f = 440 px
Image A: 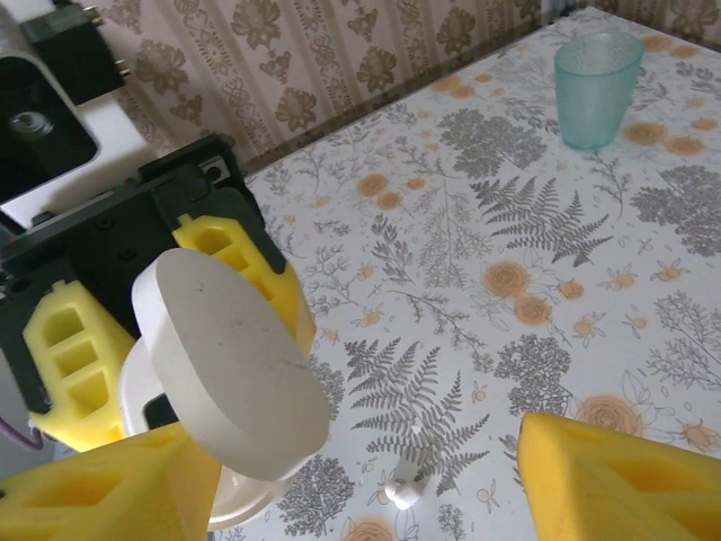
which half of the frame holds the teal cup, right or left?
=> Right
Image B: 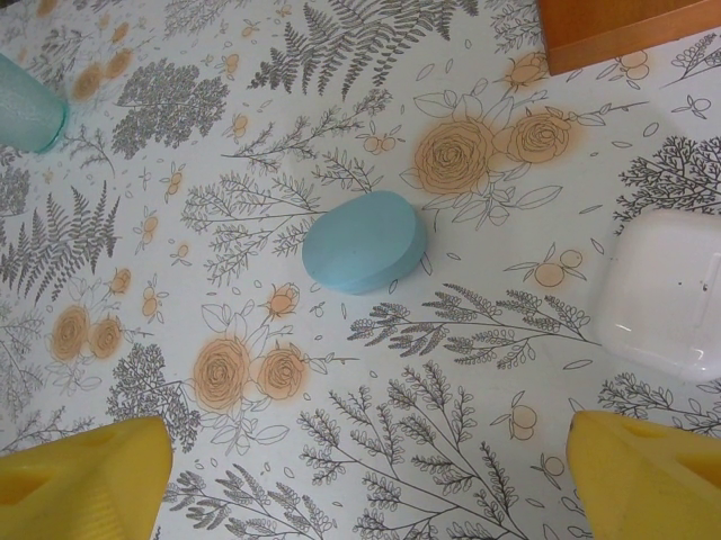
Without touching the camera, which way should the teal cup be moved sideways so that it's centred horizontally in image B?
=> Right
